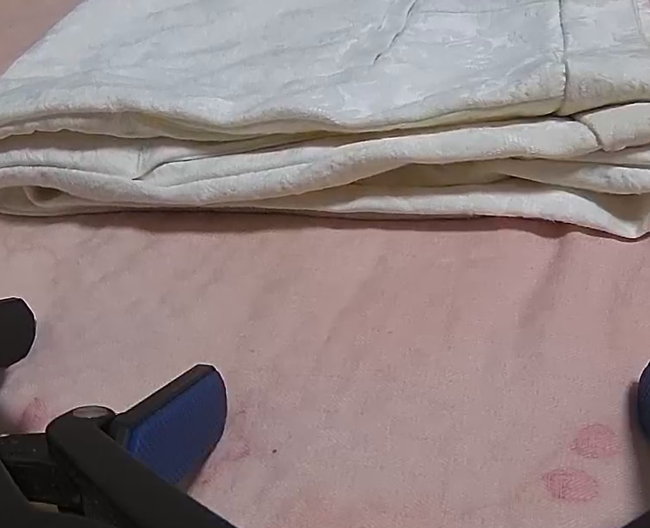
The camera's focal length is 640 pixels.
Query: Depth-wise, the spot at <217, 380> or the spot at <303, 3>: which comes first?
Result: spot at <217, 380>
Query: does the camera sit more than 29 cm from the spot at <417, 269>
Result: Nope.
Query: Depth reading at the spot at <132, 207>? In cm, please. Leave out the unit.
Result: 21.1
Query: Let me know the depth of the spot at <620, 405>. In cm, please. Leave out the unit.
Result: 13.2
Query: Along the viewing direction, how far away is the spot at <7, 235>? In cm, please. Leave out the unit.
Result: 21.3
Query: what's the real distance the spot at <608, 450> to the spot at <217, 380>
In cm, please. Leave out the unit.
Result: 8.7
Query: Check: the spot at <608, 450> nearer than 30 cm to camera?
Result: Yep.
